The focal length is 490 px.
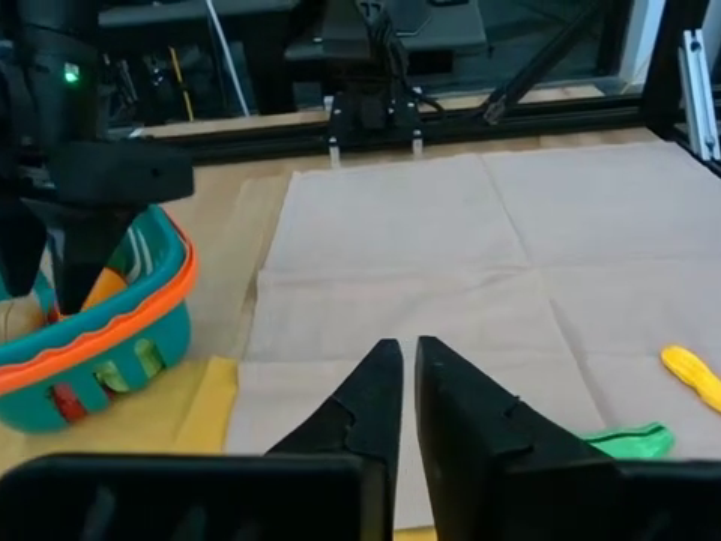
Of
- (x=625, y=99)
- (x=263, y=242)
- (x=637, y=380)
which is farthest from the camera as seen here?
(x=625, y=99)

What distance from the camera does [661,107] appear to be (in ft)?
1.960

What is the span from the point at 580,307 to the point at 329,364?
0.192m

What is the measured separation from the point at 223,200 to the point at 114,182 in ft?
1.054

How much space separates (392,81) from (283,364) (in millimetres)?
406

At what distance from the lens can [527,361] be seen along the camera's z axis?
1.067 ft

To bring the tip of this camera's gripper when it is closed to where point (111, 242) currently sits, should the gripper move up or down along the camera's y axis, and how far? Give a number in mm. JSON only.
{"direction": "up", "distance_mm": 37}

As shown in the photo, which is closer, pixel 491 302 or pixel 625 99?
pixel 491 302

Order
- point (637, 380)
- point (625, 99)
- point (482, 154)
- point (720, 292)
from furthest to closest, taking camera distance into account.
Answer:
point (625, 99) → point (482, 154) → point (720, 292) → point (637, 380)

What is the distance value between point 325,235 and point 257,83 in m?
0.570

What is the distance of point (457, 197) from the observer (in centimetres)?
51.6

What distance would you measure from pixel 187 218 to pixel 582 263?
1.324 ft

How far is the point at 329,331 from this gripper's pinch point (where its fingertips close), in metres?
0.264

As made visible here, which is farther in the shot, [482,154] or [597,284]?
[482,154]

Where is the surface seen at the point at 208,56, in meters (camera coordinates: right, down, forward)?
(-0.286, -0.401, 0.913)

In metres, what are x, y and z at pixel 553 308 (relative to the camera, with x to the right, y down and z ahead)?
(0.145, 0.029, 0.364)

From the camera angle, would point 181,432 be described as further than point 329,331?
No

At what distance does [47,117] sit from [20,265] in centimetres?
10.8

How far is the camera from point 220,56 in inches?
34.82

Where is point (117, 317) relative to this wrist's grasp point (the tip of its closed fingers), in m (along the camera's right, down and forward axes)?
(-0.149, 0.007, 0.167)

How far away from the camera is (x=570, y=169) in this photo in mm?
544

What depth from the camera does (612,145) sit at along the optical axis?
23.01 inches

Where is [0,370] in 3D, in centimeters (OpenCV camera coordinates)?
(-18.6, 5.2, 25.0)

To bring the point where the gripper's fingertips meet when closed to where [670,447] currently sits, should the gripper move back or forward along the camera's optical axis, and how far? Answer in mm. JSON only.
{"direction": "forward", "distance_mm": 133}

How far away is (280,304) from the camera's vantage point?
401 millimetres

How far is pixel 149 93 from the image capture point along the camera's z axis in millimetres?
2145

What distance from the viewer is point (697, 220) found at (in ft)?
1.447
